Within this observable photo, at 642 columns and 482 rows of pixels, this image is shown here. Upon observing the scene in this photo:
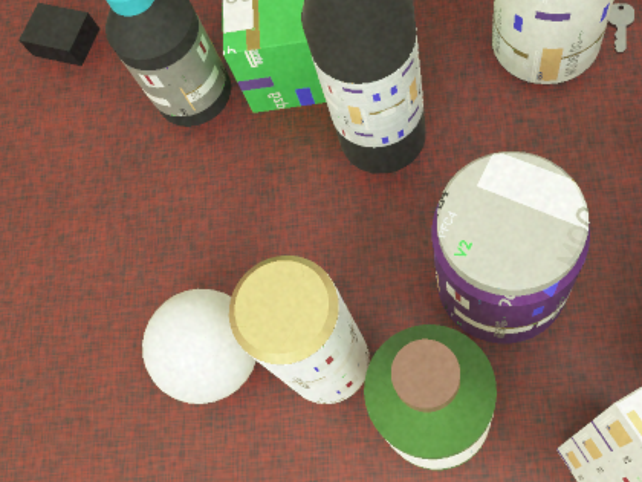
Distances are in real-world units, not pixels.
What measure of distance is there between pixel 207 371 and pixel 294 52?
20.6cm

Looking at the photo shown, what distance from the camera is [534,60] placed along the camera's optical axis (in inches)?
19.41

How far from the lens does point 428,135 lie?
52.3cm

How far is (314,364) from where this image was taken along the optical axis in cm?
36.6

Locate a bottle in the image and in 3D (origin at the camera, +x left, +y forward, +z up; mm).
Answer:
[164,45], at (97, 475, 121)

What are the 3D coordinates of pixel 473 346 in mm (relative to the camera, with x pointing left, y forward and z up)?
(-74, 368, -51)

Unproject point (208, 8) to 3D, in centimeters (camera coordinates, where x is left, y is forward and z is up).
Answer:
(8.7, 59.3, 18.0)

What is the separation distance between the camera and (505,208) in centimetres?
37.7

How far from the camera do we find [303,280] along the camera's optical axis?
0.359 m

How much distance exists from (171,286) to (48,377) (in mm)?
100

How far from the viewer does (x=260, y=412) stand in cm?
47.7

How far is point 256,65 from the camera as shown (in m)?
0.497

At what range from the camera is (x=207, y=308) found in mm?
440
